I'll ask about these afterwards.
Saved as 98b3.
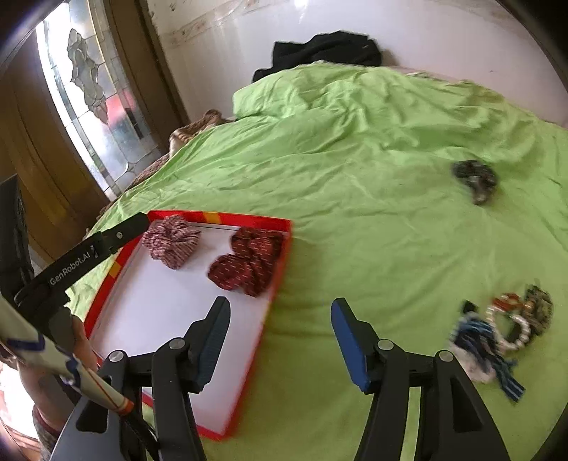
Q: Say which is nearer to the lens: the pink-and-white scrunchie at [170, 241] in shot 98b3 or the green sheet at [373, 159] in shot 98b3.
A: That would be the pink-and-white scrunchie.
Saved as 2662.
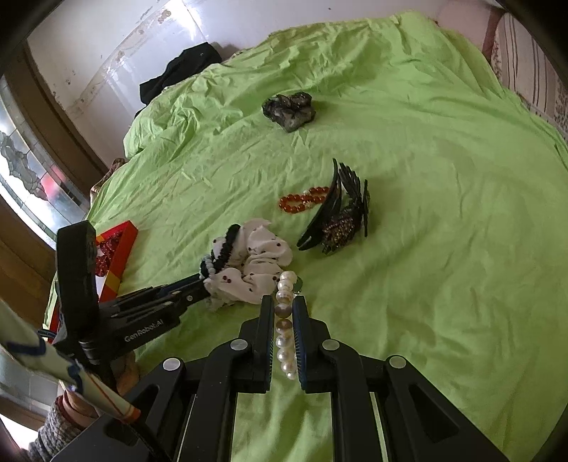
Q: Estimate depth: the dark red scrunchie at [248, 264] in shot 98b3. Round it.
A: It's about 25 centimetres away.
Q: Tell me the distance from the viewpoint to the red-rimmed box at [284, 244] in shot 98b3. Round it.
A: That's 26 centimetres.
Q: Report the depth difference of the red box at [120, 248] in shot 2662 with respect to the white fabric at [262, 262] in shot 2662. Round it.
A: Close to 11 centimetres.
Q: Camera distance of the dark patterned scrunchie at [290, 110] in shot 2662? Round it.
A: I'd estimate 33 centimetres.
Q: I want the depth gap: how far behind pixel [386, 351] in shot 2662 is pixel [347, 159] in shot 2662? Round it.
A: Around 13 centimetres deeper.
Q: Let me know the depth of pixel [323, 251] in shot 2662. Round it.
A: About 19 centimetres.
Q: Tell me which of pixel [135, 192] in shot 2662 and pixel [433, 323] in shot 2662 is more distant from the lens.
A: I think pixel [135, 192] in shot 2662.
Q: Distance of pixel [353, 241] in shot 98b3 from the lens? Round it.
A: Looks like 27 centimetres.
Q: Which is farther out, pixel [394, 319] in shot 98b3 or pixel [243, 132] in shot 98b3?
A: I think pixel [243, 132] in shot 98b3.
